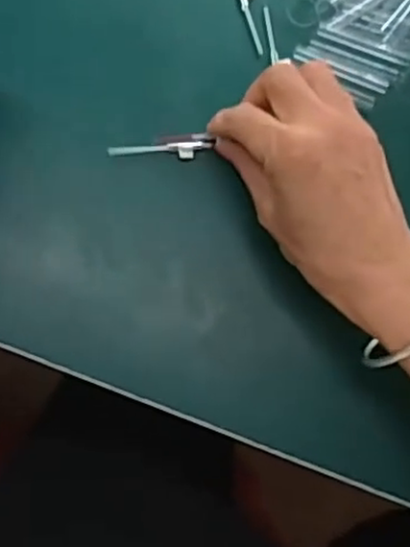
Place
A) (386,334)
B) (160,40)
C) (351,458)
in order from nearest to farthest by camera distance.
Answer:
(386,334)
(351,458)
(160,40)

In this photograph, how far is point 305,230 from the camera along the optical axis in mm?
340

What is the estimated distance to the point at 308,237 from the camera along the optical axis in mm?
341

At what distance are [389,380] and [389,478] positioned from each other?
4.9 centimetres

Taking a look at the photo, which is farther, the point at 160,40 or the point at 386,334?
the point at 160,40

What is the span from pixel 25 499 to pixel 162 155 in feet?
1.103

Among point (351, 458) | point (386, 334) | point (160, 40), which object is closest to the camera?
point (386, 334)

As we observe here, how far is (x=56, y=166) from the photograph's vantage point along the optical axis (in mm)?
388

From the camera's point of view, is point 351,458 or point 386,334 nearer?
point 386,334

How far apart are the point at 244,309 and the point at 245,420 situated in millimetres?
59

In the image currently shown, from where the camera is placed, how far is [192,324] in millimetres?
382

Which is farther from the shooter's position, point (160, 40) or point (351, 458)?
point (160, 40)

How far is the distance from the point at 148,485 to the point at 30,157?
0.330m

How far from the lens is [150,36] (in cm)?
41.6

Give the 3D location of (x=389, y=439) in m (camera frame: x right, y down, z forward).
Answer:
(0.094, 0.084, 0.375)

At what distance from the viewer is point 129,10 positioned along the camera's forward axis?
41.8 centimetres

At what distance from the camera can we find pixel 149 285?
0.379 metres

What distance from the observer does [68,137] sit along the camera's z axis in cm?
39.2

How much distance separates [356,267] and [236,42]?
0.168m

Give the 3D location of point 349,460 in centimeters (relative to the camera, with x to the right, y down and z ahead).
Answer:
(7.5, 9.6, 37.8)

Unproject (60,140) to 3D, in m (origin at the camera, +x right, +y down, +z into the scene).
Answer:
(-0.084, -0.077, 0.391)

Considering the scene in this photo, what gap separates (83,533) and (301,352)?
0.308 metres

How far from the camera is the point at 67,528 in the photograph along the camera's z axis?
58.8cm
